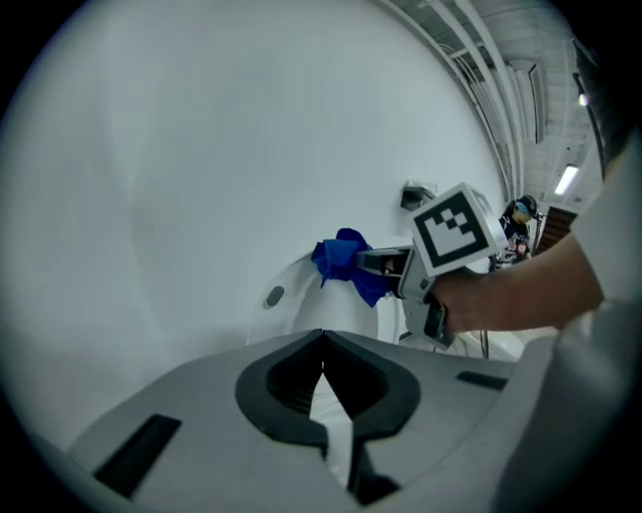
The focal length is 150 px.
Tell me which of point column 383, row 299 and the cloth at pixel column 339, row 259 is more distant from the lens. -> point column 383, row 299
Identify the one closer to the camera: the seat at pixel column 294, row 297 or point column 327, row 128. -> the seat at pixel column 294, row 297
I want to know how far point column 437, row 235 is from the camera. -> about 0.115 metres
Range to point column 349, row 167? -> about 0.516 metres
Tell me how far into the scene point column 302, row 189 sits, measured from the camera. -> about 0.477 metres
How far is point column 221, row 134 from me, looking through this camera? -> about 0.326 metres
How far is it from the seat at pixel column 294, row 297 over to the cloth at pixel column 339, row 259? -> about 0.106 metres
